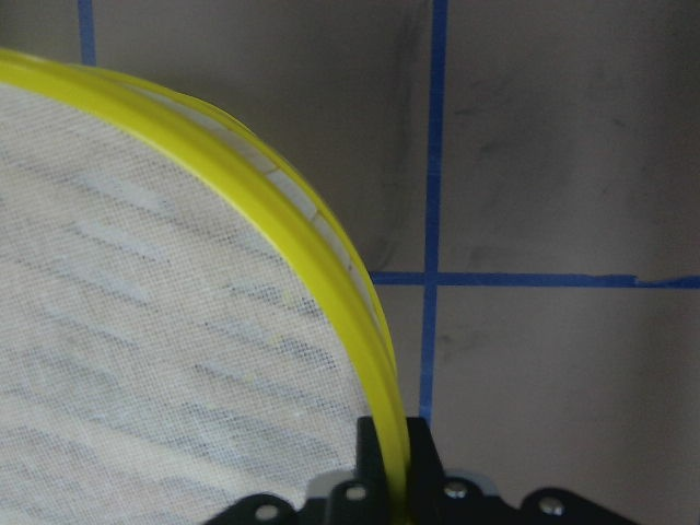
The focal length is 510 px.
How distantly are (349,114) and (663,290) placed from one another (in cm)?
26.7

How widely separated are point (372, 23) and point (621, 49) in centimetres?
17.2

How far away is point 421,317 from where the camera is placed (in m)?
0.382

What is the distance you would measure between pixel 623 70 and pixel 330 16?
0.205m

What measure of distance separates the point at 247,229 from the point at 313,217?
30mm

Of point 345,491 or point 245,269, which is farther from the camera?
point 245,269

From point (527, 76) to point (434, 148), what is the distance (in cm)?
8.0

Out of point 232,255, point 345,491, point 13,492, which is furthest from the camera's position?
point 13,492

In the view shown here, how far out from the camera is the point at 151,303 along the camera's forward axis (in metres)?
0.149

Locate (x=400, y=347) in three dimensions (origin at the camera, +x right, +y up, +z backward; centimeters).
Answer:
(3.4, -6.7, -38.6)

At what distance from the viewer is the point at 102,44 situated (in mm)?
345

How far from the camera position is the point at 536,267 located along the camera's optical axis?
374 mm

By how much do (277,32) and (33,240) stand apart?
25.2 centimetres

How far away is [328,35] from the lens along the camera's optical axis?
0.344 m

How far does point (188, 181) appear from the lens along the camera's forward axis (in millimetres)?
135

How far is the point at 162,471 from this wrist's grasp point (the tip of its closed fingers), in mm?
73

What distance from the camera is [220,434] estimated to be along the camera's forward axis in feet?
0.513

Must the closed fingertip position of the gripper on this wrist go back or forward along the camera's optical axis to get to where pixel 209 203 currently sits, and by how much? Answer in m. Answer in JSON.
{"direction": "back", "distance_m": 0.023}

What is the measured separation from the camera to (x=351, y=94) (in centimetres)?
35.1

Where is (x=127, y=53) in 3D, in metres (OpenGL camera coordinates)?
(-0.158, 0.142, -0.346)

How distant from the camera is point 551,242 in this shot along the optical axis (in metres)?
0.371

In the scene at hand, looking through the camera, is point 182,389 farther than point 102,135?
Yes

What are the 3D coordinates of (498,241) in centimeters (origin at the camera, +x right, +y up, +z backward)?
(10.4, 1.3, -37.1)

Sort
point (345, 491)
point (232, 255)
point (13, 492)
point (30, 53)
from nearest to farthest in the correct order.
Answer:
1. point (345, 491)
2. point (232, 255)
3. point (13, 492)
4. point (30, 53)

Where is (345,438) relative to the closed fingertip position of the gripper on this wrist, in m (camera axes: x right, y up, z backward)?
(-0.014, 0.007, 0.009)

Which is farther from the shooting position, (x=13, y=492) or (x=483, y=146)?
(x=483, y=146)

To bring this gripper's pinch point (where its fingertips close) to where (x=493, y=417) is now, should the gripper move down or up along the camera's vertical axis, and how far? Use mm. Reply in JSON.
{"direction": "down", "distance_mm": 64}
